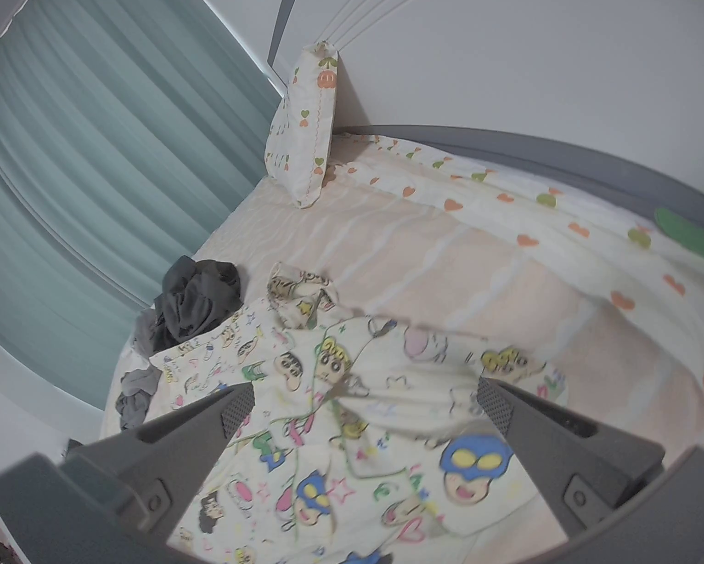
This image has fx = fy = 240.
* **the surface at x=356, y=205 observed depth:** 42.9 centimeters
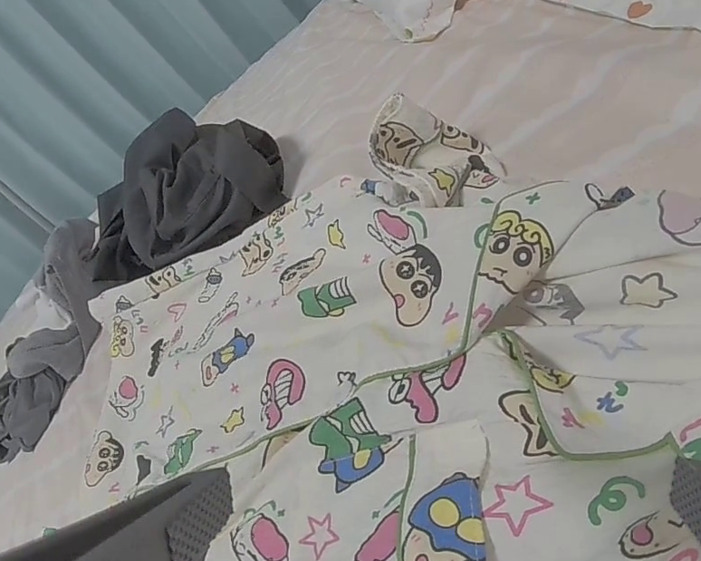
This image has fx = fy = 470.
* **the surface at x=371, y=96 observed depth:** 52.3 centimeters
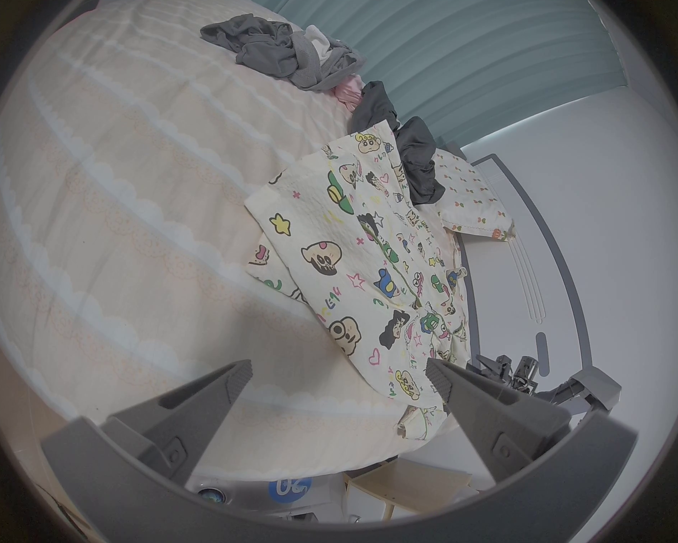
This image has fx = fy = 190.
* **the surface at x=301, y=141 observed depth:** 22.8 centimeters
